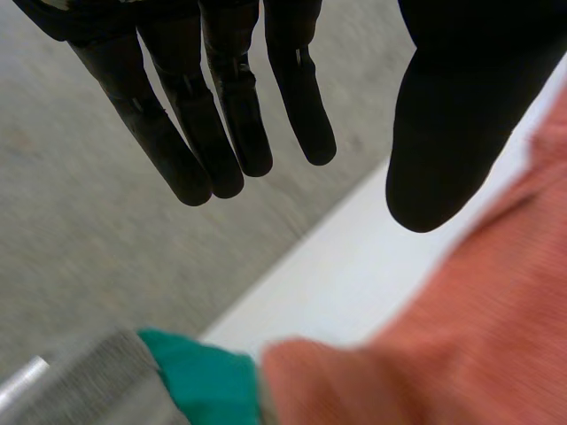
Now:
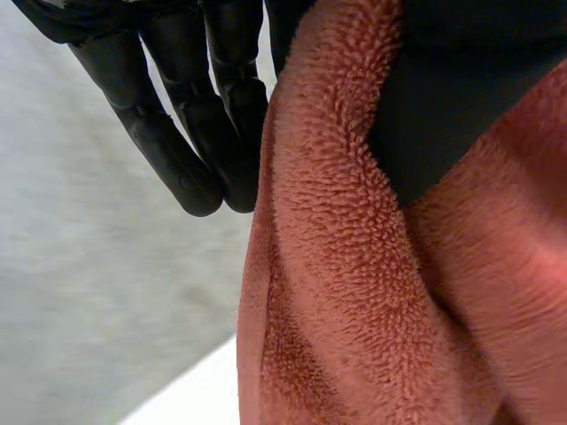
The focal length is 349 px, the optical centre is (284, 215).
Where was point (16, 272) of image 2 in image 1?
[123, 164]
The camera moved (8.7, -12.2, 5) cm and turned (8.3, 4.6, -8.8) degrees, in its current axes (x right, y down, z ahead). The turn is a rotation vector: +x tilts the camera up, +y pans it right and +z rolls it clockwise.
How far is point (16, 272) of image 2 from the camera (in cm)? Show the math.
Same point in image 1: (123, 164)
Lens distortion: small
With the camera's turn undone = (123, 164) rotated by (-8.3, -4.6, 8.8) degrees = (97, 187)
Parallax in y = 187 - 272 = -85 px
Pixels from centre = 187 - 215 = -28 px
Depth = (focal length × move down - pixels from centre × move ahead) / parallax = (349 × (-12.2) - (-28) × 5) / (-85) = (-4257.8 - (-140)) / (-85) = -4117.8 / (-85) = 48.4 cm
